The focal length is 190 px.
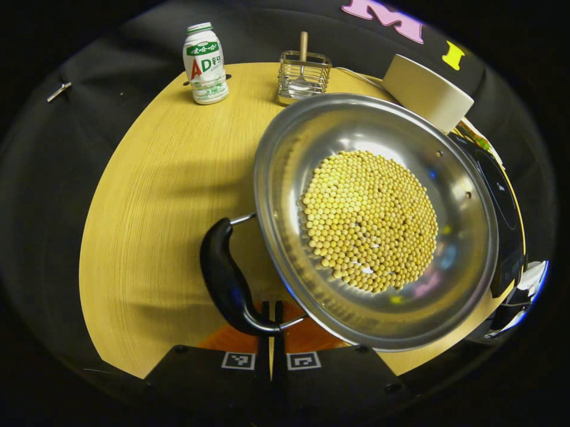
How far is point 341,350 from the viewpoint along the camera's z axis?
6.3 cm

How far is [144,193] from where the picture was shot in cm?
17.5

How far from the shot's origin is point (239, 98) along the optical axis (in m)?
0.269

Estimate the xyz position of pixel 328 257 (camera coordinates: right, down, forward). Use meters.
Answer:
(0.038, 0.043, 0.160)

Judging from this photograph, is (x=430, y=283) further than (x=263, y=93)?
No

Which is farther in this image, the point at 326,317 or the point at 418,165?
the point at 418,165

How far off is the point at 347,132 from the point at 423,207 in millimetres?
140

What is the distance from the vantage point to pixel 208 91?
221mm

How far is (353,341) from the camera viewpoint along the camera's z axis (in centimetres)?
8.2

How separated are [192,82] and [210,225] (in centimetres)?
25.2

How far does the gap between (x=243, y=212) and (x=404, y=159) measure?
0.724 feet

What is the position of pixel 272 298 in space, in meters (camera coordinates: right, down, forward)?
(-0.010, 0.084, 0.152)

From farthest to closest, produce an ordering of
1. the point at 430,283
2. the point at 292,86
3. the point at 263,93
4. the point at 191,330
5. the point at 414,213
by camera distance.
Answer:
the point at 263,93 > the point at 292,86 > the point at 414,213 > the point at 430,283 > the point at 191,330

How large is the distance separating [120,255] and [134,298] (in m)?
0.054

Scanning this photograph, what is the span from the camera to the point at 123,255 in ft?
0.467

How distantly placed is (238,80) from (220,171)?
0.295 metres

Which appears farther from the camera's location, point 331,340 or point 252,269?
point 252,269

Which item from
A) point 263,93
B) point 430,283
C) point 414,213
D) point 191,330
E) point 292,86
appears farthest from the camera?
point 263,93

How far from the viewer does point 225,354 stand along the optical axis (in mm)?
60

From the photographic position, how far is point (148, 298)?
0.431 ft

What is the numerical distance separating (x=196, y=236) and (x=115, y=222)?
0.111 metres

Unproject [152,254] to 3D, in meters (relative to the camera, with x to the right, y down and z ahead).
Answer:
(-0.128, 0.044, 0.151)

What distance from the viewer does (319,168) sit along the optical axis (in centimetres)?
19.2
